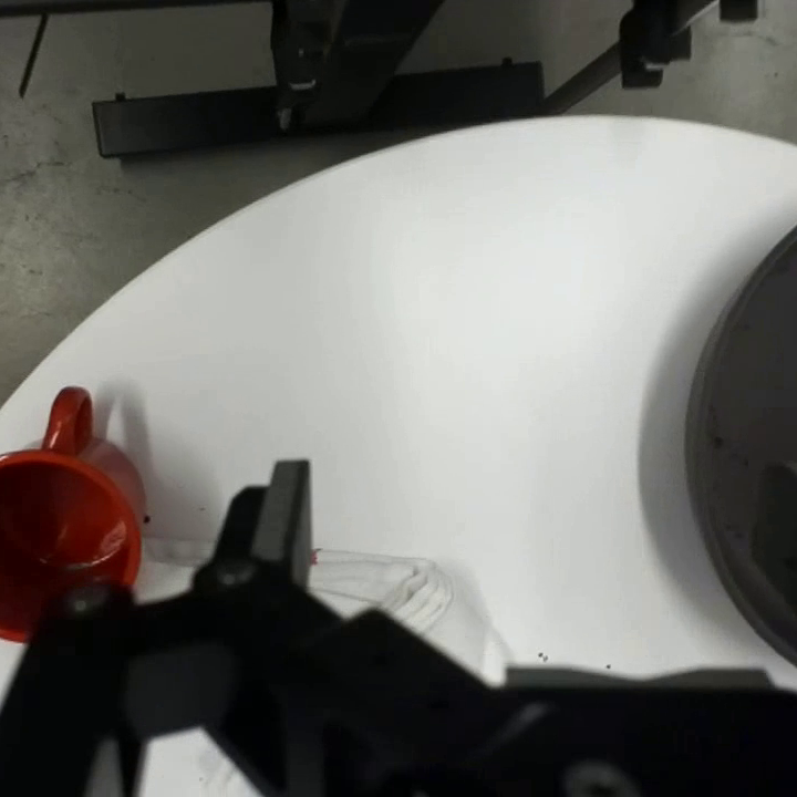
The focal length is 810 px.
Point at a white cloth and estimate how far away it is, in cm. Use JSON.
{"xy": [359, 582], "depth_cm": 46.1}
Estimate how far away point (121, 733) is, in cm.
8.9
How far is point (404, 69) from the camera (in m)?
1.12
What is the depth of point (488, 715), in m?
0.08
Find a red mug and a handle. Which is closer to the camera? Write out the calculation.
Red mug: pixel (44, 507), depth ≈ 42.5 cm
Handle: pixel (69, 424), depth ≈ 37.8 cm
Depths: 37.8 < 42.5
Closer to the camera: handle
